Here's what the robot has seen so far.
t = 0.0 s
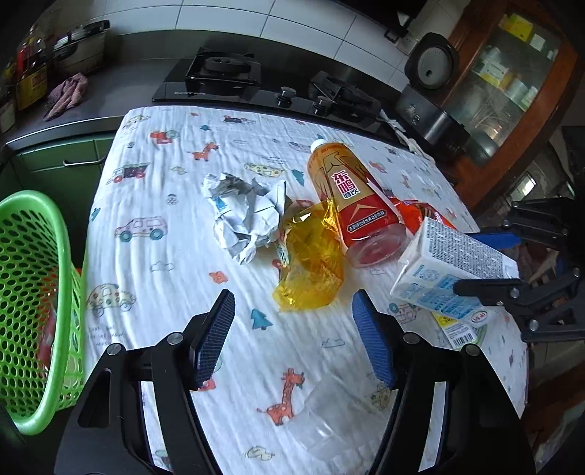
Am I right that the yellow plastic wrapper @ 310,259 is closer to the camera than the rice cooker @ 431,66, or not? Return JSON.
{"result": true}
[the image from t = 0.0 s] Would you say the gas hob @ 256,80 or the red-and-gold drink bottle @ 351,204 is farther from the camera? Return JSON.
{"result": "gas hob"}
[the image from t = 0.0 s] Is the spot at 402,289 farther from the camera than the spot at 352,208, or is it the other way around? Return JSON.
{"result": "spot at 352,208"}
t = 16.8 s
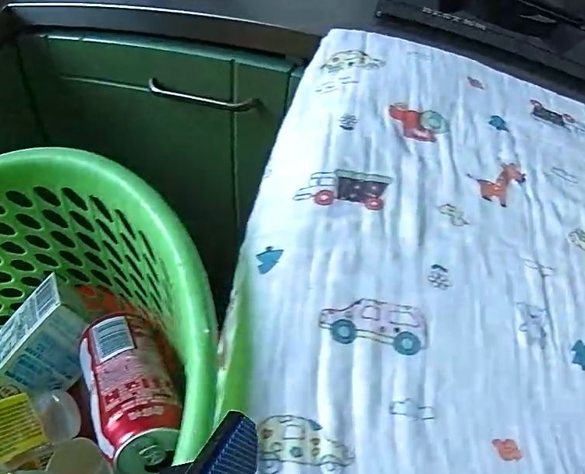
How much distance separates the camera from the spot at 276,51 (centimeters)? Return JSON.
{"result_cm": 44.4}
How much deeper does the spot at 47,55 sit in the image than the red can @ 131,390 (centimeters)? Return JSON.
{"result_cm": 24.7}
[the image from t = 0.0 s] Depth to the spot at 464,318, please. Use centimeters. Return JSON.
{"result_cm": 15.3}
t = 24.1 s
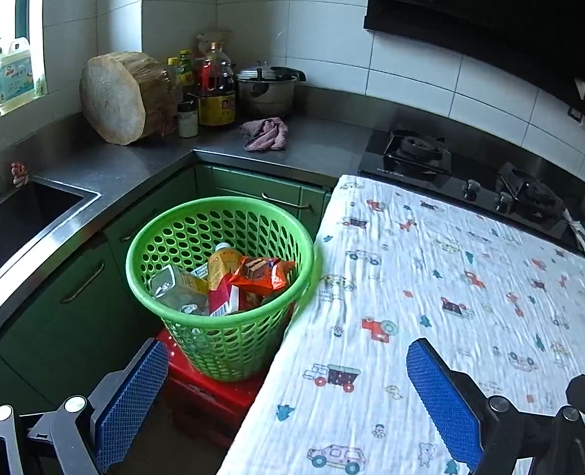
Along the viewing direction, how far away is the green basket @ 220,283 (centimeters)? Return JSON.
{"result_cm": 41.1}
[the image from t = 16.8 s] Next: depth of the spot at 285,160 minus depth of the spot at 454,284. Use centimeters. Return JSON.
{"result_cm": 6.4}
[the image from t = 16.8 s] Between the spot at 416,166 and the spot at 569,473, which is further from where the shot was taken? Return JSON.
{"result": "spot at 416,166"}
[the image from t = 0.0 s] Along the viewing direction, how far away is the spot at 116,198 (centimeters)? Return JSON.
{"result_cm": 18.0}
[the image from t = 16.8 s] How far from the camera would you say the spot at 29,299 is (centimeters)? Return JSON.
{"result_cm": 33.0}
